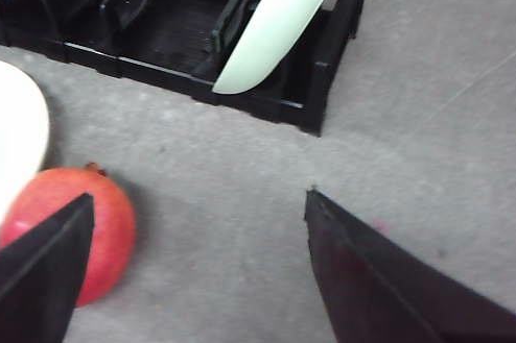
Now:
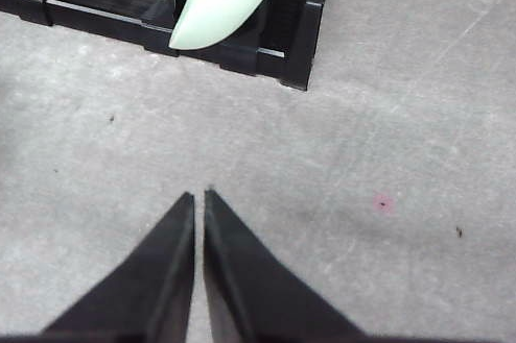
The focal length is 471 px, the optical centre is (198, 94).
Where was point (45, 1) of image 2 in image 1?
[117, 58]
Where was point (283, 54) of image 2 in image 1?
[300, 106]
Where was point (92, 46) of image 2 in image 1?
[150, 94]
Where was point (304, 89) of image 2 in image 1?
[318, 135]
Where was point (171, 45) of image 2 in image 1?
[212, 91]
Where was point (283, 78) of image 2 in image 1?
[301, 126]
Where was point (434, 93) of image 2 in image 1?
[424, 144]
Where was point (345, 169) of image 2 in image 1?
[348, 199]
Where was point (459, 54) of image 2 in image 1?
[446, 116]
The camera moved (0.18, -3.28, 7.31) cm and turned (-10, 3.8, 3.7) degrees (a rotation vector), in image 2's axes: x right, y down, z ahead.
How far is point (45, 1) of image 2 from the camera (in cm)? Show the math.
In image 1: (117, 58)
Lens distortion: small
With the camera's turn undone = (117, 58) rotated by (10, -3.8, -3.7) degrees = (77, -21)
Disparity in x = 77 - 45 = 32 px
Pixels from centre = 77 - 198 = -121 px
Depth = (focal length * move right - pixels from centre * move ahead) / disparity = (471 * 0.18 - (-121) * 7.31) / 32 = (84.78 - (-884.51)) / 32 = 969.29 / 32 = 30.3 cm
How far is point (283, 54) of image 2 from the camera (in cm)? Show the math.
In image 1: (300, 106)
Lens distortion: small
With the camera's turn undone = (300, 106) rotated by (10, -3.8, -3.7) degrees = (267, 18)
Disparity in y = 18 - 54 = -36 px
Pixels from centre = 18 - 94 = -76 px
Depth = (focal length * move down - pixels from centre * move ahead) / disparity = (471 * (-3.28) - (-76) * 7.31) / (-36) = (-1544.88 - (-555.56)) / (-36) = -989.32 / (-36) = 27.5 cm
